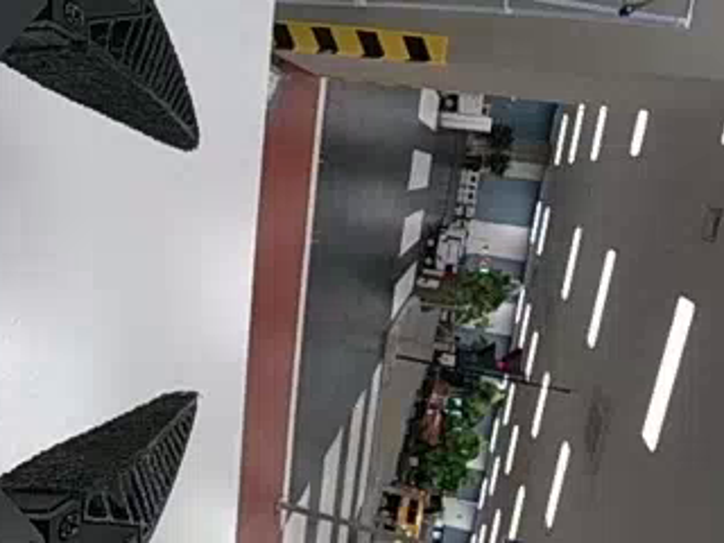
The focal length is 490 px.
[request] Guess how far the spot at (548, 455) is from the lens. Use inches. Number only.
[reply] 285.6
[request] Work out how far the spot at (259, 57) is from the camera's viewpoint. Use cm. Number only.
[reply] 48.2
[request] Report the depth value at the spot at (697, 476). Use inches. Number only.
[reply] 118.5
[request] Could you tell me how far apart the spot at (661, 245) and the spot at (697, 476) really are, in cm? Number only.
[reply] 211.9
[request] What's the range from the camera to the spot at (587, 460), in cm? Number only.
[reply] 546.5
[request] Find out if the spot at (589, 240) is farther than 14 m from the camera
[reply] No.
